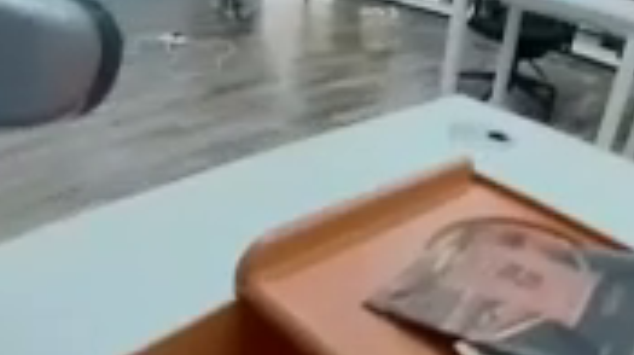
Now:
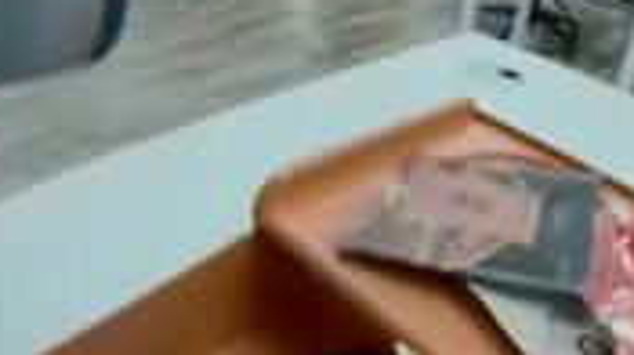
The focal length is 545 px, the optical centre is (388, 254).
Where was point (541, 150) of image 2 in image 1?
[544, 213]
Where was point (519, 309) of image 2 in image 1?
out of view
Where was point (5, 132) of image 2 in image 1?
out of view
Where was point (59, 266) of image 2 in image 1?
[24, 328]
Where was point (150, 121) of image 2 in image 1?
[130, 180]
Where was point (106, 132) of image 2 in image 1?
[85, 189]
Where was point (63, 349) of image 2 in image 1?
out of view
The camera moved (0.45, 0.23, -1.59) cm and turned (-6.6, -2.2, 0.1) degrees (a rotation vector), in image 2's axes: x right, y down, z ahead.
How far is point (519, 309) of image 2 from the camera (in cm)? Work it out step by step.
Match in image 1: out of view, so can't triangulate
Depth ~ 16.9 cm
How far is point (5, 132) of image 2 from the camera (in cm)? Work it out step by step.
Match in image 1: out of view, so can't triangulate
Depth ~ 179.7 cm
